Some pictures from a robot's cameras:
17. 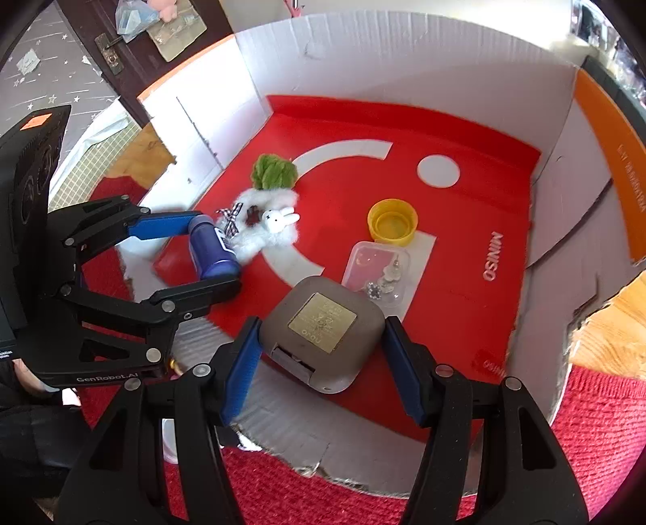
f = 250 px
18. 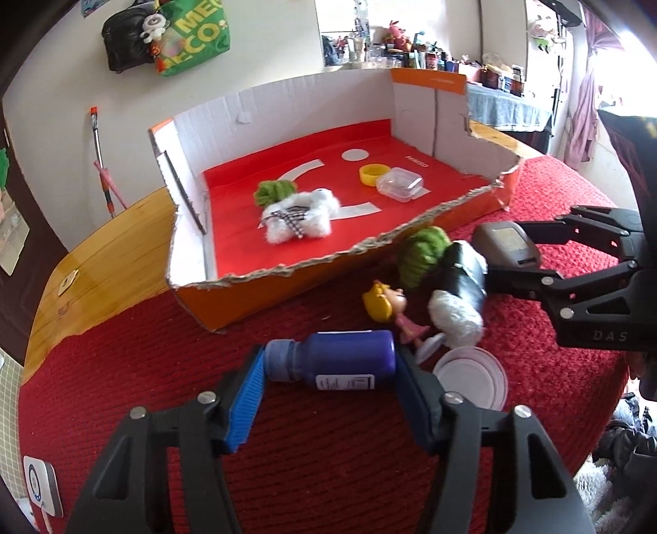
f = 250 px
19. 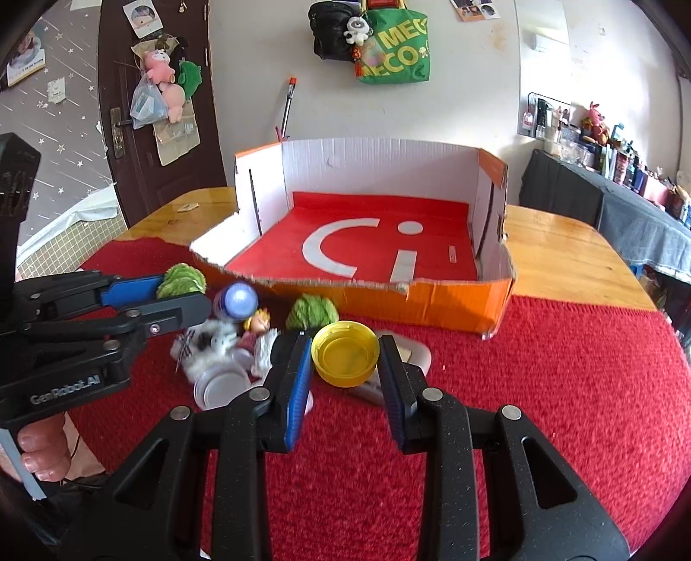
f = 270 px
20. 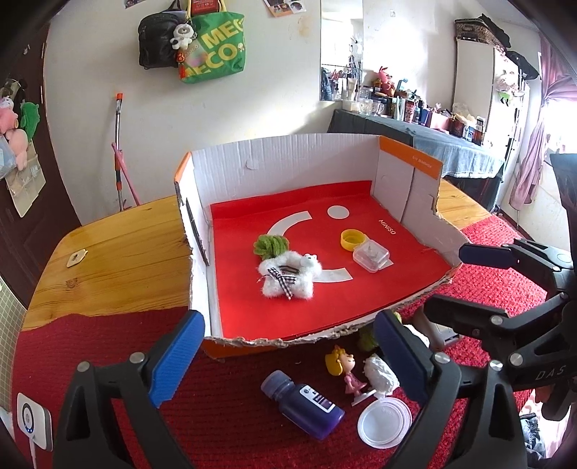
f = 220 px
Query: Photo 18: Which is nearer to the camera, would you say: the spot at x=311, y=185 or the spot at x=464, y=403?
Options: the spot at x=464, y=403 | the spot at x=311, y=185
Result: the spot at x=464, y=403
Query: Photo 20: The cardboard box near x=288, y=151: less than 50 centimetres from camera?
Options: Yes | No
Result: Yes
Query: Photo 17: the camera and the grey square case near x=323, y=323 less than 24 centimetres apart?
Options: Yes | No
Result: Yes
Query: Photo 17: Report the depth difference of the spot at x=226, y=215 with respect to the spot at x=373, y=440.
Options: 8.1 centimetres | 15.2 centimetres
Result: 8.1 centimetres
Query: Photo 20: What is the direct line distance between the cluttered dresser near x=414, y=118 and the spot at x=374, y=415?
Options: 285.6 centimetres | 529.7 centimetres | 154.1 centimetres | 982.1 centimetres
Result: 154.1 centimetres
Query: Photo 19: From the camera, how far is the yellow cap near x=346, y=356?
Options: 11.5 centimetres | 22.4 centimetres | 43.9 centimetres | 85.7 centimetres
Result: 11.5 centimetres
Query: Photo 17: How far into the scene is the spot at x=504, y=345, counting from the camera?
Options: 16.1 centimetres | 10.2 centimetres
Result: 10.2 centimetres
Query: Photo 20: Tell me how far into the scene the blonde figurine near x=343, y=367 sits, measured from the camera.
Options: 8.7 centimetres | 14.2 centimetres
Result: 14.2 centimetres
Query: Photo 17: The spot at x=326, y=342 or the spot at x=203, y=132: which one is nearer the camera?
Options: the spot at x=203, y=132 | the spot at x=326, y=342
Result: the spot at x=326, y=342
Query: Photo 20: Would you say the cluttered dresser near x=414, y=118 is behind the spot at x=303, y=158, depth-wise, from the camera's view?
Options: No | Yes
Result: Yes
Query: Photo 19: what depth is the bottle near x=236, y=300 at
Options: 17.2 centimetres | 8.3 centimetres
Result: 17.2 centimetres
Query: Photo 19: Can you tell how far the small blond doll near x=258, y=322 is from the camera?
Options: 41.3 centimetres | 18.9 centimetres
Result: 18.9 centimetres
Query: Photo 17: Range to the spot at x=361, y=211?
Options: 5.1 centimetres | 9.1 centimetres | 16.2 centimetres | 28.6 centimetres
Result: 16.2 centimetres
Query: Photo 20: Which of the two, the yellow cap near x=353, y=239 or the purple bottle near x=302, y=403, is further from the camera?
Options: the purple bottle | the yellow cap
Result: the yellow cap
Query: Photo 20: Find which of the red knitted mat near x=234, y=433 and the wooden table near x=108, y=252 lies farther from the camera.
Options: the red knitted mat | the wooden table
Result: the wooden table
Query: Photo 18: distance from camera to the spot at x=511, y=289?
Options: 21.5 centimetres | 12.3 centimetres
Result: 12.3 centimetres
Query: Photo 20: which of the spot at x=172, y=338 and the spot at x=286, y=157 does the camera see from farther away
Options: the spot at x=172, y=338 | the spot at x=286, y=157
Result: the spot at x=286, y=157
